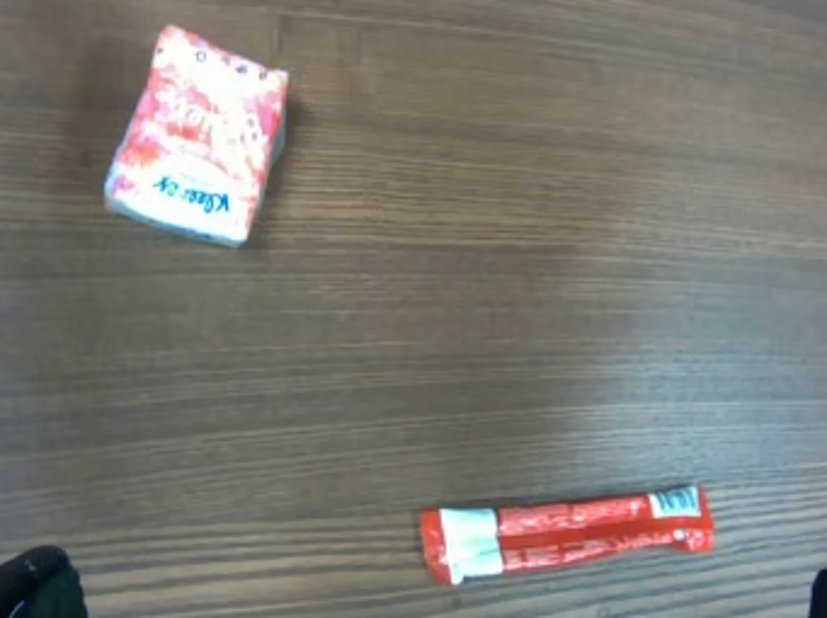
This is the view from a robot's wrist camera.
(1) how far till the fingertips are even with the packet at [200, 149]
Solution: 22.9 centimeters
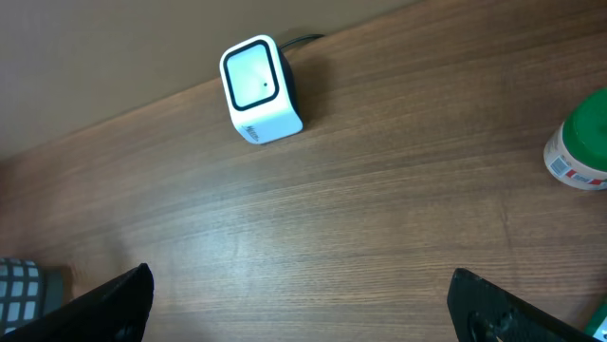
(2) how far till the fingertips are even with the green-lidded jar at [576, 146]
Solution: 16.1 centimeters
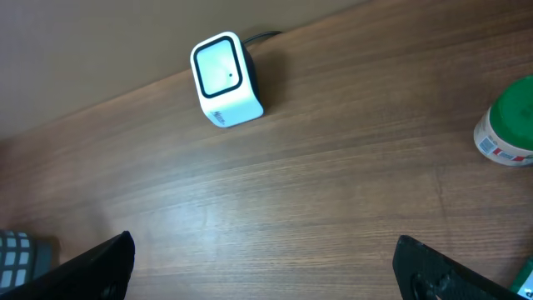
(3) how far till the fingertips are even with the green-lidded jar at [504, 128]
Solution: 16.0 centimeters
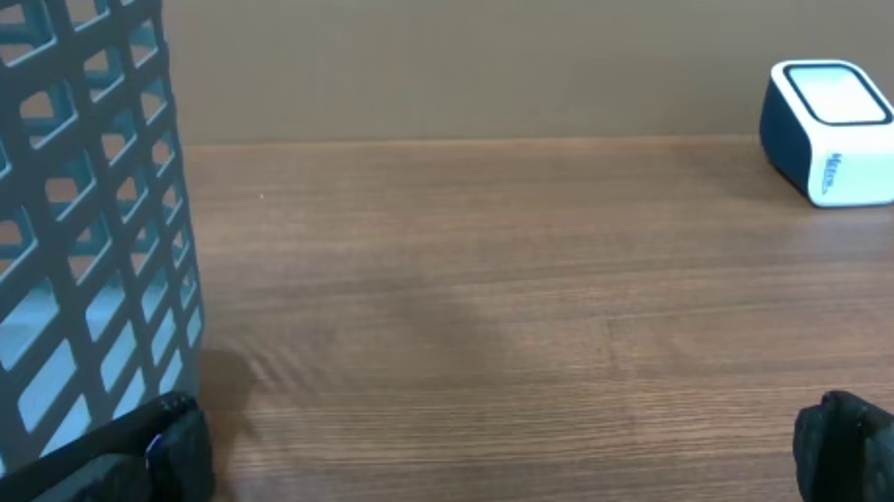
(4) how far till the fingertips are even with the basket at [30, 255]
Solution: 7.4 centimeters
